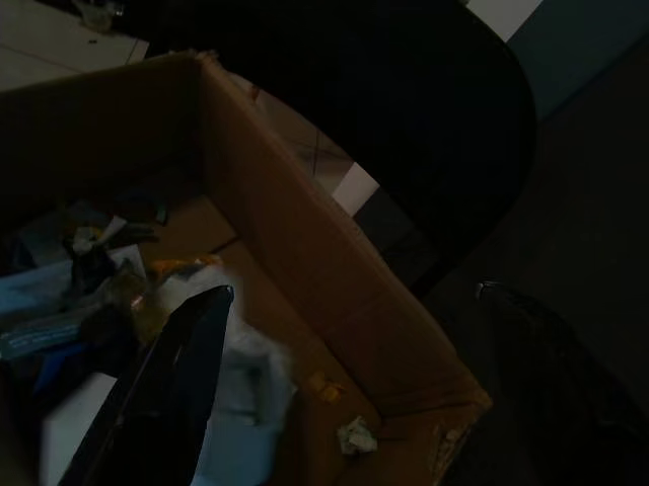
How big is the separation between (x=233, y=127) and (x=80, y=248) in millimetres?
185

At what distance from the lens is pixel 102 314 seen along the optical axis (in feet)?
1.084

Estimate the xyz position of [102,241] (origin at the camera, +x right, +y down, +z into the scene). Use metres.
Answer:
(-0.219, 0.006, 0.407)

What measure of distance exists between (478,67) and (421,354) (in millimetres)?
260

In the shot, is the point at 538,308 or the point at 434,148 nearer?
the point at 538,308

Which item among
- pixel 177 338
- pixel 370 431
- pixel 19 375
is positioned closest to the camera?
pixel 177 338

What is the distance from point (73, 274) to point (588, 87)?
59.5 cm

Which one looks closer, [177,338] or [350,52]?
[177,338]

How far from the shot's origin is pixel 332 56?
39.1 cm

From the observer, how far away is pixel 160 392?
0.069 meters

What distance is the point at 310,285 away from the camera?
0.426 metres

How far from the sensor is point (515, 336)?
0.089m

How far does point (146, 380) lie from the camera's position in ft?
0.232

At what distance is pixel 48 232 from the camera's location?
404 mm

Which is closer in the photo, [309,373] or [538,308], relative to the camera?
[538,308]

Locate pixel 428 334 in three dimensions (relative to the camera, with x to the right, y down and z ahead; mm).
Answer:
(88, 83, 345)

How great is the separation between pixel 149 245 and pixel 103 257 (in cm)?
5.6

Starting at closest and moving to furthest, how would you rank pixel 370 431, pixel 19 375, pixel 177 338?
1. pixel 177 338
2. pixel 19 375
3. pixel 370 431

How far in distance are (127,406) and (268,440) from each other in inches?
9.75

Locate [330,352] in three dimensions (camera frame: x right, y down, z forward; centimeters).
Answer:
(0.7, 13.2, 46.2)

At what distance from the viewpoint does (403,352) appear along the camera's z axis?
376 millimetres

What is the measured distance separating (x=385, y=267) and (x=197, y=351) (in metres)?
0.281

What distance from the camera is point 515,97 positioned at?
36.9cm
